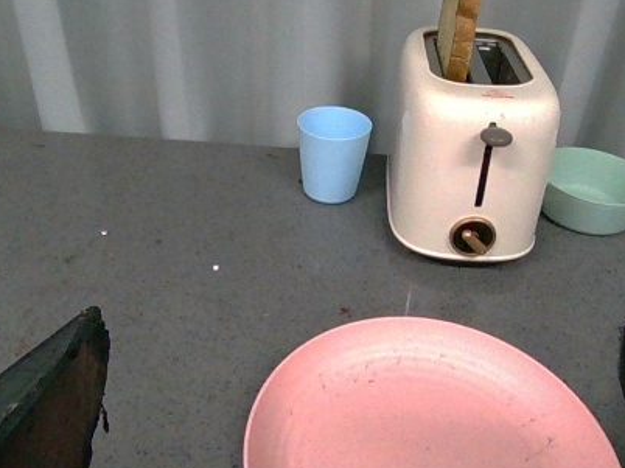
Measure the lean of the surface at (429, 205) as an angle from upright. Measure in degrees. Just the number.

0

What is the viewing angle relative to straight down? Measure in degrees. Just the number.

55

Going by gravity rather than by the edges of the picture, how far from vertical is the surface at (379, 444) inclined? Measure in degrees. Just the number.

89

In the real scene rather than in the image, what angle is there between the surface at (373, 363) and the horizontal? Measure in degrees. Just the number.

33

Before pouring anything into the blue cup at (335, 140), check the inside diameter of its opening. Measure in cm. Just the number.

7.2

